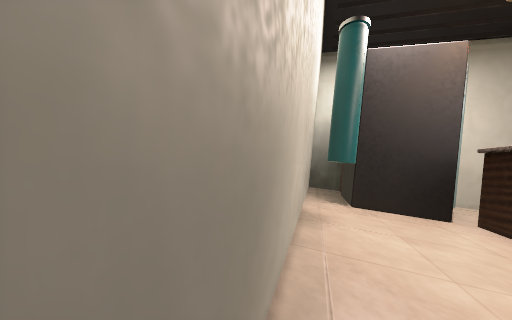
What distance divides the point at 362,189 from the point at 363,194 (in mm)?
65

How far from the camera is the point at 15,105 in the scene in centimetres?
6.4

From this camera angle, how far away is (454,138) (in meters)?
2.11

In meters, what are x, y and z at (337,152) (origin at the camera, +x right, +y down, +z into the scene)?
(0.774, -0.071, 1.737)

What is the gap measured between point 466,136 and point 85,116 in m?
5.25

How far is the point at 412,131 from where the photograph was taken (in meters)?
2.24

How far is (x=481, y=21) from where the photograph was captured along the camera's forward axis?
2.91 meters

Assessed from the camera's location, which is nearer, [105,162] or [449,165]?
[105,162]

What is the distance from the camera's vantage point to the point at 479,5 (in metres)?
2.65

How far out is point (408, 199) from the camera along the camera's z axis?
2229 mm

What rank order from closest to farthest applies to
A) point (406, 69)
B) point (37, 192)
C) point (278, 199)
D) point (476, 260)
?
1. point (37, 192)
2. point (278, 199)
3. point (476, 260)
4. point (406, 69)

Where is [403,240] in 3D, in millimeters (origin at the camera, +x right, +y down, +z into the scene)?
(1120, 611, 1389)

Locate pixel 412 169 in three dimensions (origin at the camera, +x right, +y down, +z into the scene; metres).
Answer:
(1.905, 0.116, 2.226)

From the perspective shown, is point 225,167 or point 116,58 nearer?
point 116,58

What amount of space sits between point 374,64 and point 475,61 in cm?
282.3

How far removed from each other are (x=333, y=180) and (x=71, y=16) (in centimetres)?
445.3

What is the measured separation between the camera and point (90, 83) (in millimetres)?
84

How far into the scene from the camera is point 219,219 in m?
0.22

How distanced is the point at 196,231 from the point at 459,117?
123.24 inches

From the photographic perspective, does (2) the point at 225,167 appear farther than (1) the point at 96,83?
Yes

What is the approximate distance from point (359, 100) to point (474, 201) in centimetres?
369.6

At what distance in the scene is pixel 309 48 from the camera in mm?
1124

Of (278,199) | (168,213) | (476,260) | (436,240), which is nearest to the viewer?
(168,213)
